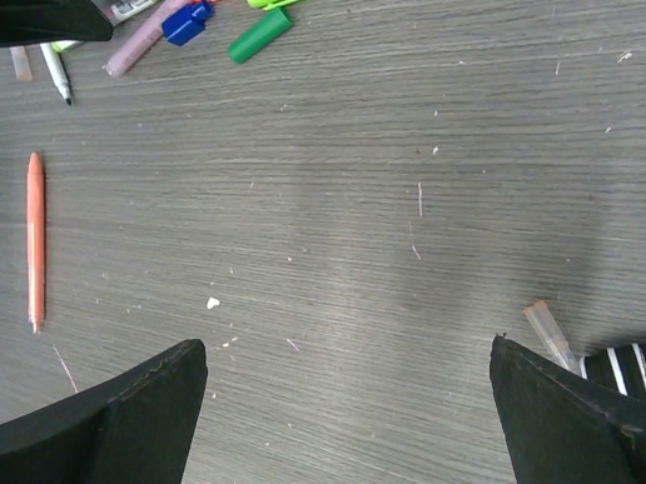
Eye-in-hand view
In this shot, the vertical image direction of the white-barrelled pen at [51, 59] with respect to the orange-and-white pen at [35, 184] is up.
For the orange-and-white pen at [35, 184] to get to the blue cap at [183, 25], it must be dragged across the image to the right.
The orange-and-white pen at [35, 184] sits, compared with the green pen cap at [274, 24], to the left in the photo.
